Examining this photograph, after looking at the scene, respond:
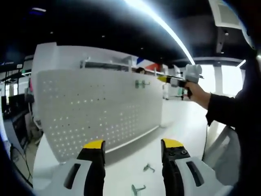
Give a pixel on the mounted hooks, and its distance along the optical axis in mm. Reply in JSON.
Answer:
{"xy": [140, 83], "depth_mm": 454}

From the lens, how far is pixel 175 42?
2.63m

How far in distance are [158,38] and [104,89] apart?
3.29m

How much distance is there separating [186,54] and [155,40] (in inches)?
59.10

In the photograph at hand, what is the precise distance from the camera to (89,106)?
291 millimetres

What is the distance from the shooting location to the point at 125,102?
400 mm

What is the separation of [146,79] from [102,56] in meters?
2.79

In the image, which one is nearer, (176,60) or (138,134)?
(138,134)

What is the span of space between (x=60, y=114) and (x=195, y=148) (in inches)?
23.85

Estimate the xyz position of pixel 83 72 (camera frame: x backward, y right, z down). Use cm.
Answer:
(-26.1, -17.0, -9.7)

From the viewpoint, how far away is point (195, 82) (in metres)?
0.27

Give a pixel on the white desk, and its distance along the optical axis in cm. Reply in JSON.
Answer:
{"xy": [126, 167], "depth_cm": 26.2}

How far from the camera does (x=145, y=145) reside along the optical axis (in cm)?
41.5

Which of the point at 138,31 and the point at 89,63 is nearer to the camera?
the point at 89,63

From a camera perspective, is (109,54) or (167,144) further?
(109,54)

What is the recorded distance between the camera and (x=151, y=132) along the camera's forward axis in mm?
543

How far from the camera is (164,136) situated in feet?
1.56

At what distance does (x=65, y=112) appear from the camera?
0.759ft

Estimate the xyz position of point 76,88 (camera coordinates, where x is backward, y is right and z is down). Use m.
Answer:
(-0.253, -0.188, -0.040)
